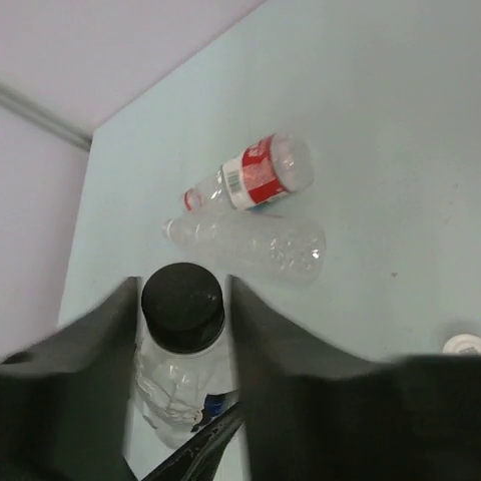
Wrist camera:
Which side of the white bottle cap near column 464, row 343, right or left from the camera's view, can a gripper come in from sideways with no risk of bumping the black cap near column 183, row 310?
right
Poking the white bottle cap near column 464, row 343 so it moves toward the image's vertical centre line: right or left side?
right
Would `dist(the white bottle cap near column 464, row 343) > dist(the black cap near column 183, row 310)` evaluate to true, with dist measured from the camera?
yes
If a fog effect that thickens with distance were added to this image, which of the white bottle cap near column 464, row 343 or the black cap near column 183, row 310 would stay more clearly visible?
the black cap
